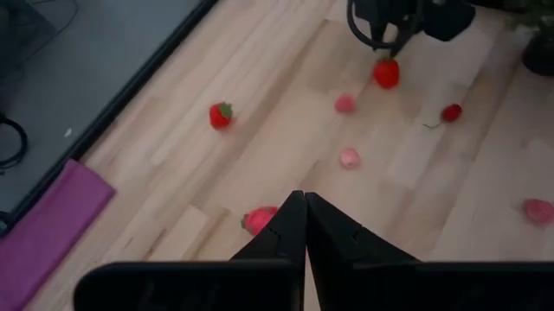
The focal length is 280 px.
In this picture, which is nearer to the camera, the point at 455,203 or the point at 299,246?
the point at 299,246

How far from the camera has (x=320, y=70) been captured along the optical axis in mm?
490

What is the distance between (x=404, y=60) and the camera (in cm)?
46.5

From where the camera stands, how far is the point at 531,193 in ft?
1.153

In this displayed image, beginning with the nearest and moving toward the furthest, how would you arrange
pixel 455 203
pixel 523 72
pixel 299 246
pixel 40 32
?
1. pixel 299 246
2. pixel 455 203
3. pixel 523 72
4. pixel 40 32

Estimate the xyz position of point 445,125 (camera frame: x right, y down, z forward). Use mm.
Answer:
(244, -48, 408)

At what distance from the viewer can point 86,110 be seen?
178.8 cm

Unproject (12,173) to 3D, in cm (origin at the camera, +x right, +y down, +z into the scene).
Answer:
(-162.2, 9.3, 168.8)

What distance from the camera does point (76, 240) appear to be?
44.8cm

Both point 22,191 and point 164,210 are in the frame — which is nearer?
point 164,210

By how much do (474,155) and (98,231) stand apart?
58.0cm

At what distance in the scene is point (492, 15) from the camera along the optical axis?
1.538 ft

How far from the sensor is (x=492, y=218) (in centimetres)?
34.9

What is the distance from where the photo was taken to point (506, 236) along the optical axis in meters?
0.339

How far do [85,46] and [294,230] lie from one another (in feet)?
8.496

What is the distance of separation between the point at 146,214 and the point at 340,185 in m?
0.307

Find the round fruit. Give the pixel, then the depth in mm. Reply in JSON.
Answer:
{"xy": [259, 218], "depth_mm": 362}

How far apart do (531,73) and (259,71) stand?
1.402 feet
